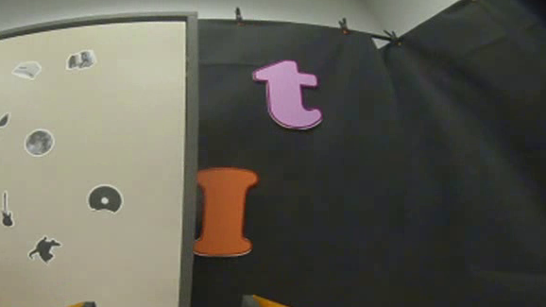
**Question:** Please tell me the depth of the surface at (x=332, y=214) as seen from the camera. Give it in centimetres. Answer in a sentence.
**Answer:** The estimated depth of the surface at (x=332, y=214) from the camera is 84.5 centimetres.

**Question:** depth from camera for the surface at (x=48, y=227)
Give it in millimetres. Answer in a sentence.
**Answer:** The camera sees the surface at (x=48, y=227) at a depth of 288 millimetres.

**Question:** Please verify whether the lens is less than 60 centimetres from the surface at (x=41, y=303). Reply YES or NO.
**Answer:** YES.

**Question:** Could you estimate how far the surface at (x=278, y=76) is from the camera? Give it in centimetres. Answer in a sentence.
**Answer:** Looking through the camera, the surface at (x=278, y=76) is about 89.2 centimetres away.

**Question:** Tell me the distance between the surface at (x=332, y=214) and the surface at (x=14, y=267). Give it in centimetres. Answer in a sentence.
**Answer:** distance from the surface at (x=332, y=214) to the surface at (x=14, y=267) is roughly 76.1 centimetres

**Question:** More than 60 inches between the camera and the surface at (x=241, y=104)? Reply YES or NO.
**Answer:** NO.

